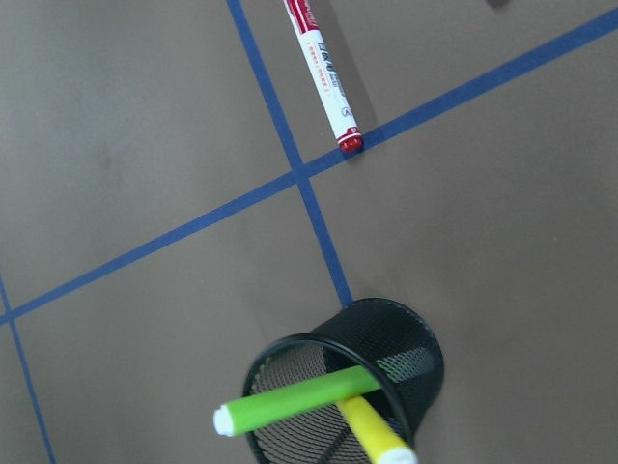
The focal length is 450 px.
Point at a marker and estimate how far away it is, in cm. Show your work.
Location: (382, 445)
Edge pixels: (362, 446), (386, 424)
Size in the image = sqrt((386 - 362)**2 + (446 - 424)**2) = 33 px
Physical size ~ 1.5 cm
Depth = focal length * physical size / size in the image = 450 * 1.5 / 33 = 20.5 cm
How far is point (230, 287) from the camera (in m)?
0.351
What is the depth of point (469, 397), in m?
0.275
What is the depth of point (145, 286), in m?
0.394
